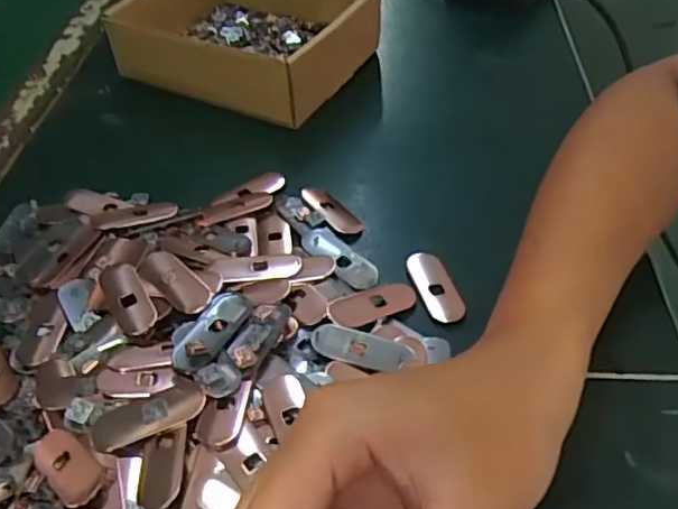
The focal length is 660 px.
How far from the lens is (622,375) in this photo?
1.007ft

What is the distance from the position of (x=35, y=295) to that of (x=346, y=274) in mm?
167

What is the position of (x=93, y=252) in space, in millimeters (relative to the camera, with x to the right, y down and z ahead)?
(-136, -1, 366)

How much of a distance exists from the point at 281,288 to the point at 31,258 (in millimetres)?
146

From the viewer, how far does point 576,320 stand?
23.8cm

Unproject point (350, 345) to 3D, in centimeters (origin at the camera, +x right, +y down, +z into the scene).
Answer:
(0.5, 4.3, 31.2)

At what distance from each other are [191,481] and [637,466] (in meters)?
0.183

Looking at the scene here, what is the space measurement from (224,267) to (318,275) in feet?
0.166

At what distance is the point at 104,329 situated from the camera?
1.066ft

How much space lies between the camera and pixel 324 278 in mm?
346

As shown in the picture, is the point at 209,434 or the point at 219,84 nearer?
the point at 209,434

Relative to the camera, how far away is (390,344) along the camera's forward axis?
1.035ft

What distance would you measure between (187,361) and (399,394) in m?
0.134

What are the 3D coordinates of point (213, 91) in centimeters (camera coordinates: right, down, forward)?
(-9.0, -11.7, 47.3)

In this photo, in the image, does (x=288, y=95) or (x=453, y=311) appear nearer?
(x=453, y=311)

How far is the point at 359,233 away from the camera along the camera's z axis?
1.253ft

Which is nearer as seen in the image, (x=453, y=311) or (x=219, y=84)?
(x=453, y=311)

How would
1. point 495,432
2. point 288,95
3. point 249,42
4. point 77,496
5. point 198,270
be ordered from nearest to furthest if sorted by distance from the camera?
1. point 495,432
2. point 77,496
3. point 198,270
4. point 288,95
5. point 249,42

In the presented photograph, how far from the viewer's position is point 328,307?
32.6 centimetres

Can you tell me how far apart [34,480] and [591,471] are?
22.9 centimetres

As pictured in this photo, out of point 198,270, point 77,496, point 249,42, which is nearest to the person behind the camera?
point 77,496

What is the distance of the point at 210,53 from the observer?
17.65 inches

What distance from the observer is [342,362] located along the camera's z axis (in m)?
0.307
